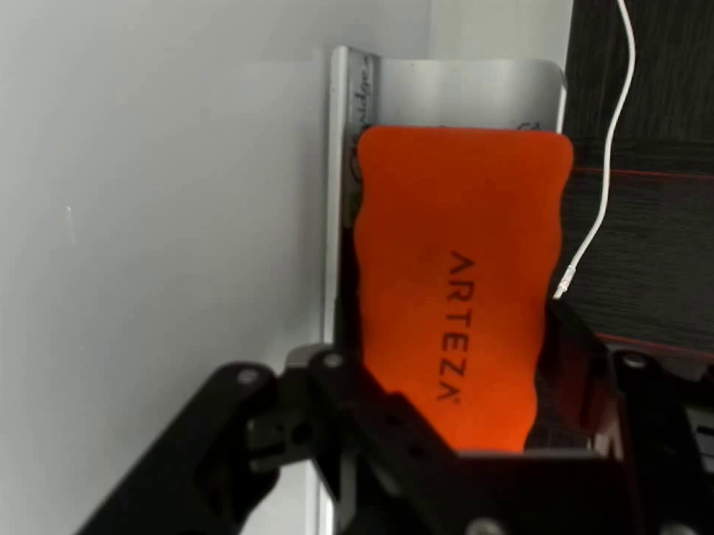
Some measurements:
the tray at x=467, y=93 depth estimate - 6.9 in
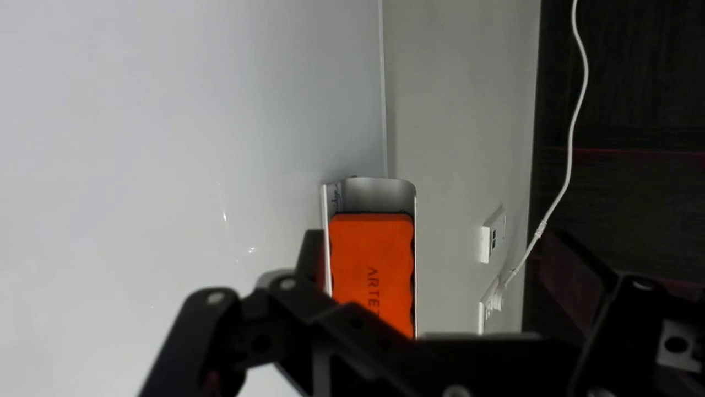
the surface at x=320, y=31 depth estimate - 11.2 in
